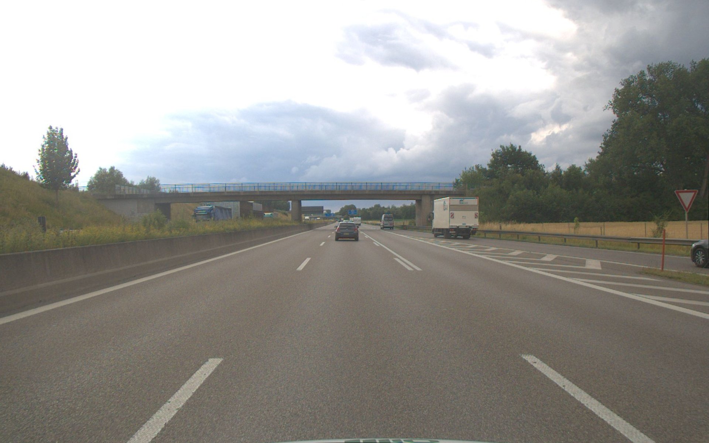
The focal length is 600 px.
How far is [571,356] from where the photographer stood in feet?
22.2

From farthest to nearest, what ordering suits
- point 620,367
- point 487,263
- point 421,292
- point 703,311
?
point 487,263 > point 421,292 > point 703,311 > point 620,367

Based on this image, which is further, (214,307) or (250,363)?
(214,307)

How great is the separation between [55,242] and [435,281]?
9.28 meters

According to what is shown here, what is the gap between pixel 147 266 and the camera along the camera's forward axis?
55.9 ft

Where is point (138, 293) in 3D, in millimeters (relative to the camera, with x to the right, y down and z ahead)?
(-4647, 1514, 12482)

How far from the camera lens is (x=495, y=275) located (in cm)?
1671

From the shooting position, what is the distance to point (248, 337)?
789 cm

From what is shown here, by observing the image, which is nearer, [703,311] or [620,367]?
[620,367]

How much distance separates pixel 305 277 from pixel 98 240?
17.5ft

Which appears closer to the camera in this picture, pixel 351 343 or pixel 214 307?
pixel 351 343

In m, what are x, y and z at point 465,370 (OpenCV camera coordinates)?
(1.09, 1.50, 6.17)

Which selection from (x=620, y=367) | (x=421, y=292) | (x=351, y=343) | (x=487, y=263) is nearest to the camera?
(x=620, y=367)

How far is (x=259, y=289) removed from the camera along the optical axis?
13365mm

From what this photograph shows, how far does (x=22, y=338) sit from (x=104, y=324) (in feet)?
4.02

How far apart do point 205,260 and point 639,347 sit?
18.8 meters

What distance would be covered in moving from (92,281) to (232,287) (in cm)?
306

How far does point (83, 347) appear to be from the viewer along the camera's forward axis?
7286mm

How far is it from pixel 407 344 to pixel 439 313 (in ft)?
8.23

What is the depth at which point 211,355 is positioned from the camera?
686 centimetres

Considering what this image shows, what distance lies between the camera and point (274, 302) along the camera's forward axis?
36.7 feet

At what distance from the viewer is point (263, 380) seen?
5.82 meters

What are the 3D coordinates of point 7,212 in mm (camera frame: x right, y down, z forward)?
(-35039, -537, 59301)
